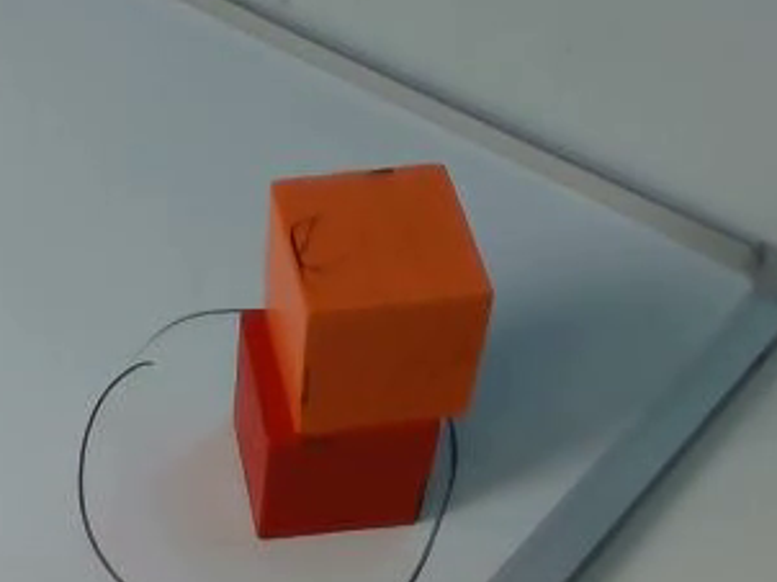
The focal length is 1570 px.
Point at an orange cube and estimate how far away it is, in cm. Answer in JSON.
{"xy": [376, 276], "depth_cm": 41.6}
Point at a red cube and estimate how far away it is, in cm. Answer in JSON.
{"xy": [348, 480], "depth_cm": 46.6}
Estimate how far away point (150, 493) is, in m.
0.493
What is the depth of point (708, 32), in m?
0.660
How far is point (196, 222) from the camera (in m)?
0.576
